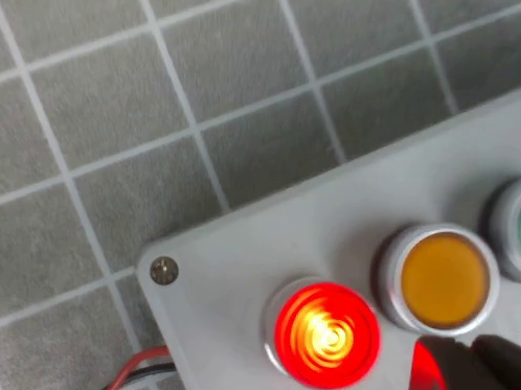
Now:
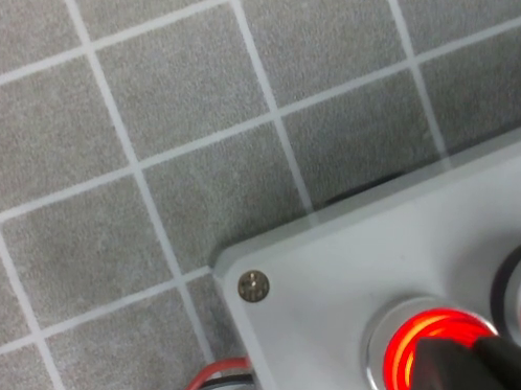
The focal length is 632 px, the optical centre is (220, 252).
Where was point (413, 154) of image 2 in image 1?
[318, 165]
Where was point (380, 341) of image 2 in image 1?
[272, 313]
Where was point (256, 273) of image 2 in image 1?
[167, 259]
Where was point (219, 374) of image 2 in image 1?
[145, 363]
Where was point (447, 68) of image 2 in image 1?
[345, 90]
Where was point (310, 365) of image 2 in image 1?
[215, 339]
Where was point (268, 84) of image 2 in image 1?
[187, 102]
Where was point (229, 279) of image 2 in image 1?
[142, 265]
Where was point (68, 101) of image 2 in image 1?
[3, 116]
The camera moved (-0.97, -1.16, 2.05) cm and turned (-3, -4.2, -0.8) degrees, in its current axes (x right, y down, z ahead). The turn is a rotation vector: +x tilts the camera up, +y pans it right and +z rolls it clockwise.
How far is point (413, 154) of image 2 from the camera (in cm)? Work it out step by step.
Match in image 1: (318, 165)
Lens distortion: small
With the camera's turn undone = (318, 165) rotated by (3, 4.2, 0.8) degrees = (369, 131)
Disparity in x = 369 − 413 = -44 px
Pixels from centre = 369 − 220 = 149 px
Depth = (focal length × move right − pixels from centre × move ahead) ÷ disparity = (632 × (-0.97) − 149 × 2.05) ÷ (-44) = (-613.04 − 305.45) ÷ (-44) = -918.49 ÷ (-44) = 20.9 cm
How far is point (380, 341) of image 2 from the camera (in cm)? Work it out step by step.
Match in image 1: (272, 313)
Lens distortion: small
With the camera's turn undone = (272, 313) rotated by (3, 4.2, 0.8) degrees = (318, 281)
Disparity in x = 318 − 380 = -62 px
Pixels from centre = 318 − 220 = 98 px
Depth = (focal length × move right − pixels from centre × move ahead) ÷ disparity = (632 × (-0.97) − 98 × 2.05) ÷ (-62) = (-613.04 − 200.9) ÷ (-62) = -813.94 ÷ (-62) = 13.1 cm
